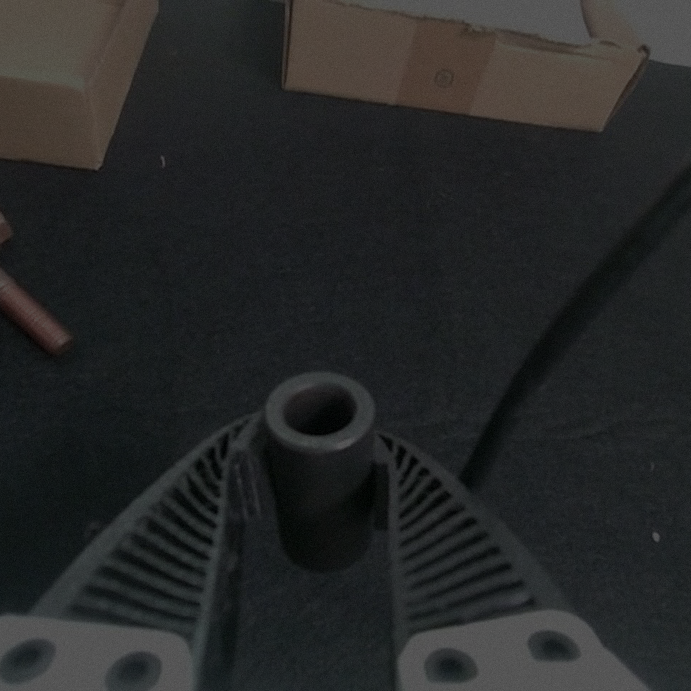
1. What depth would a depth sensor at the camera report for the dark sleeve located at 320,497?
Depth: 11.8 cm.
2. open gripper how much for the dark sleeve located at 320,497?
My estimate is 2.0 cm.
